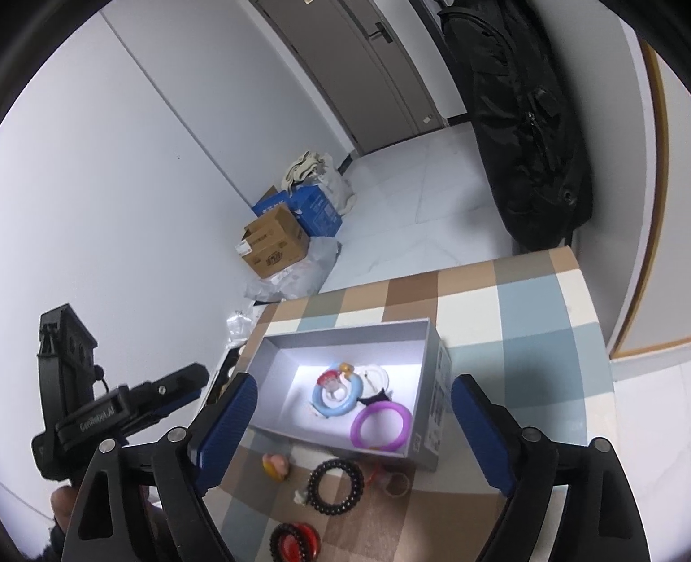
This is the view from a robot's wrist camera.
**From the camera's point of view, which is nearer: the spot at pixel <405, 240> or the spot at pixel <360, 169>?**
The spot at pixel <405, 240>.

**How far does the spot at pixel <362, 213> lie from the point of view of this shot?**
151.9 centimetres.

**What's the camera's distance to the spot at pixel <458, 271>?**
28.2 centimetres.

**Is the spot at pixel <434, 227> in excess of 60 centimetres from the lens? Write 1 for yes and 0 for no.**
1

**How far does the camera sit from the spot at pixel <176, 327>?**
93.0 centimetres.

**Work out how far the spot at pixel <310, 278> is from the camera's viewpoint.**
114.5 centimetres.

